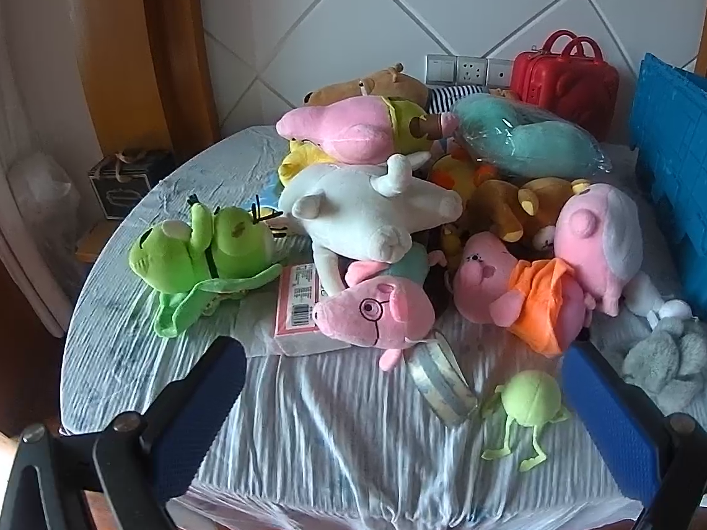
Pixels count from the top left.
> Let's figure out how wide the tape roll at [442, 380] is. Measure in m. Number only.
0.048
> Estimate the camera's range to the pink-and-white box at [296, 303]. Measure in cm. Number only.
44.1
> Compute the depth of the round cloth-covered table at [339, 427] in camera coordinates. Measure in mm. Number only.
373
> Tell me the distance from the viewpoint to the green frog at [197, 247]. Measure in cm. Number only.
43.9
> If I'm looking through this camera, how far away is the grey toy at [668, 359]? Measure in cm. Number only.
35.2
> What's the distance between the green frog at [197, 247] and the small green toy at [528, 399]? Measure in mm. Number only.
432
